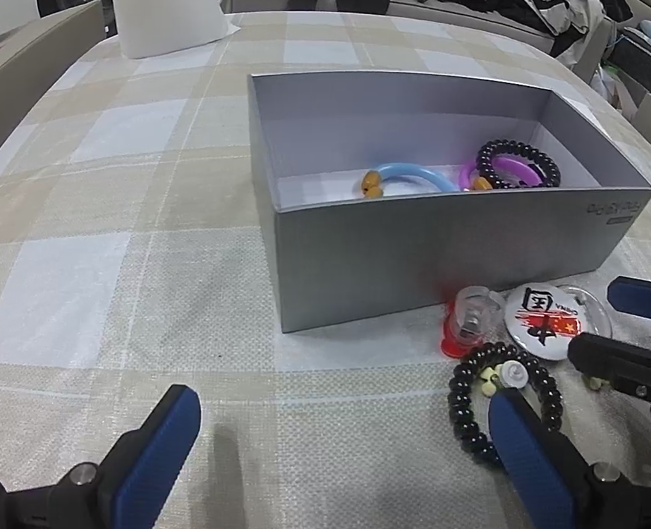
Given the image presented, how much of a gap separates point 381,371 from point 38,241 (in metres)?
0.190

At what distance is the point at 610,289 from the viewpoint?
155 mm

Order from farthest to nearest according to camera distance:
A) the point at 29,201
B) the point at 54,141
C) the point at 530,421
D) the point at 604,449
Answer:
1. the point at 54,141
2. the point at 29,201
3. the point at 604,449
4. the point at 530,421

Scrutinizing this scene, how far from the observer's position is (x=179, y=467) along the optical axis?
9.0 centimetres

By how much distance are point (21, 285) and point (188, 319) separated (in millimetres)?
99

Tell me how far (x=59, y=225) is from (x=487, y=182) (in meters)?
0.236

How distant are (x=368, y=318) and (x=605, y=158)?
15.6 cm

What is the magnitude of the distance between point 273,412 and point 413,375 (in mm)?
54

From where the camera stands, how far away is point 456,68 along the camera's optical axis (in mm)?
359

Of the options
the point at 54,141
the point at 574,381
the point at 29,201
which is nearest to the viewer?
the point at 574,381

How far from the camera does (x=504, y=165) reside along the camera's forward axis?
8.40 inches

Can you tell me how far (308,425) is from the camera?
0.127m

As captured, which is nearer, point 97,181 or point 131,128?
point 97,181

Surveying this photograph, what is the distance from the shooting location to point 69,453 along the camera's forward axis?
0.109 metres

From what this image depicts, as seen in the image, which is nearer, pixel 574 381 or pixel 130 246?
pixel 574 381

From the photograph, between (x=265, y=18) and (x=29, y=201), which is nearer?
(x=29, y=201)

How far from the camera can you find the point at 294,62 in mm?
326

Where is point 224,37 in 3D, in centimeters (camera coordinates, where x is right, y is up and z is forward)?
(-11.6, 25.6, 37.5)

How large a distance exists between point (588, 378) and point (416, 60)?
344mm

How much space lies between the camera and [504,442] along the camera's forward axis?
0.091 meters

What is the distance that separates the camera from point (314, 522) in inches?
4.11

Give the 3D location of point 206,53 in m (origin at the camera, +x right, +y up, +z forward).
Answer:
(-0.122, 0.215, 0.341)

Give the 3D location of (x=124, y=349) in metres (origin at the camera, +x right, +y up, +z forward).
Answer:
(-0.081, -0.033, 0.139)
